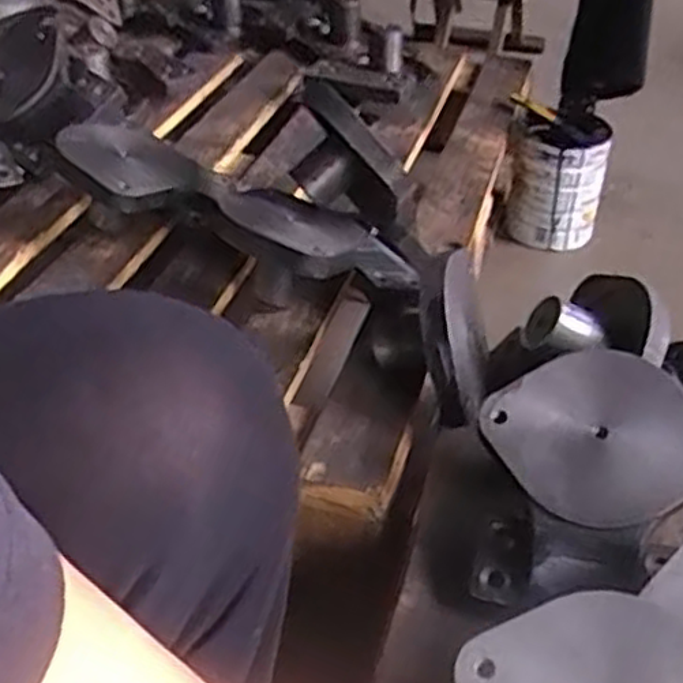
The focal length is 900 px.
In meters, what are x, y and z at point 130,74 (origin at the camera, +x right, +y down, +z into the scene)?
(-0.291, -0.368, 1.281)

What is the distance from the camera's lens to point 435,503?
0.68 m

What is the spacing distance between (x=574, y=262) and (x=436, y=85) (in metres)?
0.32

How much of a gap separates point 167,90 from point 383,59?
0.32 meters

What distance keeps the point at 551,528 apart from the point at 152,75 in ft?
3.01

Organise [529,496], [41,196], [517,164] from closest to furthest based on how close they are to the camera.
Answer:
[529,496], [41,196], [517,164]

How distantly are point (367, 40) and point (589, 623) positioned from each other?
110.6 centimetres

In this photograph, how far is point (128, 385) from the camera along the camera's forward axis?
0.819ft

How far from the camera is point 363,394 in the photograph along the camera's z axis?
759 millimetres

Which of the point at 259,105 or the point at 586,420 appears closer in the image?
the point at 586,420

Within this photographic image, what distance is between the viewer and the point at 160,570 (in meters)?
0.25

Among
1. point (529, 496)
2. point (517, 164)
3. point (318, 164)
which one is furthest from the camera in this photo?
point (517, 164)

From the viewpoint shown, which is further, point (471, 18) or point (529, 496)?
point (471, 18)

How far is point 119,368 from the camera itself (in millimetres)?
252

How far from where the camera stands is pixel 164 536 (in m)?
0.25

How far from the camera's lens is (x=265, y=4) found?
1.62 meters

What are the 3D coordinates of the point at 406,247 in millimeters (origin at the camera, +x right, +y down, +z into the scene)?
(66, -94, 906)

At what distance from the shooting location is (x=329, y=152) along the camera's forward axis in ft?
2.81

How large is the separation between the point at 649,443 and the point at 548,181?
2.169ft

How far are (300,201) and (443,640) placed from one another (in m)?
0.49

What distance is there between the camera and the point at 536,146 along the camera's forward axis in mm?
1221

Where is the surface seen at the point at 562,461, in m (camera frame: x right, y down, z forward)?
(0.154, 0.083, 0.613)

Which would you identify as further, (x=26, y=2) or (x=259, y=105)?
(x=259, y=105)
